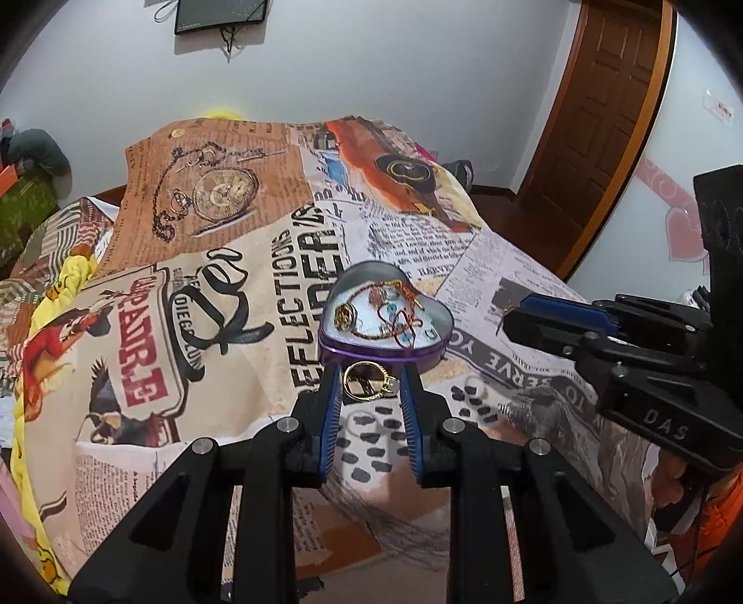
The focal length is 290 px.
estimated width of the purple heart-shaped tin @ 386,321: 4 inches.
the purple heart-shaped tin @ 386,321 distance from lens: 8 inches.
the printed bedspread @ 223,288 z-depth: 10 inches.
